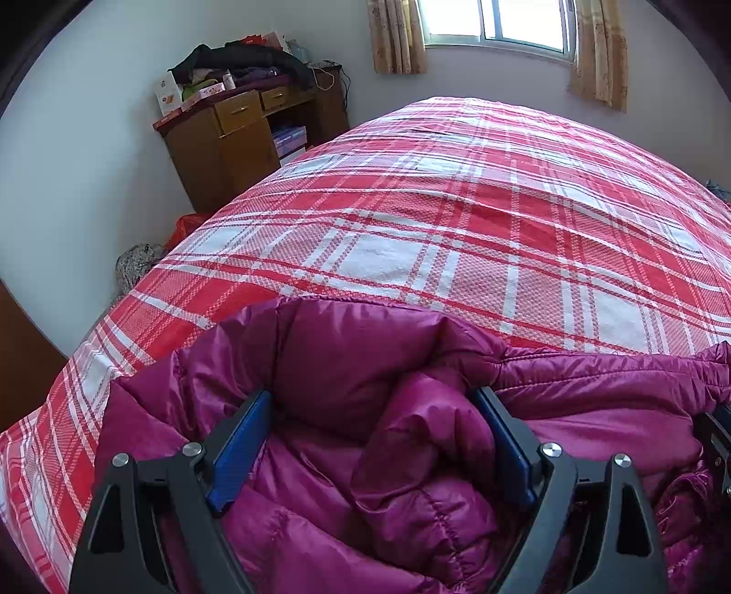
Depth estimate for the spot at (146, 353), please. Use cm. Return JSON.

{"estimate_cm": 14.5}

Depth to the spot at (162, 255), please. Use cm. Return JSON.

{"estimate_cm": 122.1}

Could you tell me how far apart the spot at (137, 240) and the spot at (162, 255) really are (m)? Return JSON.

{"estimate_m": 0.225}

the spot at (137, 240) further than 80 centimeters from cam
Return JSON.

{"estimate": true}

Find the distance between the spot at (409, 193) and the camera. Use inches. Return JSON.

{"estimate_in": 8.9}

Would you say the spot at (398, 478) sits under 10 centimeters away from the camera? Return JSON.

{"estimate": true}

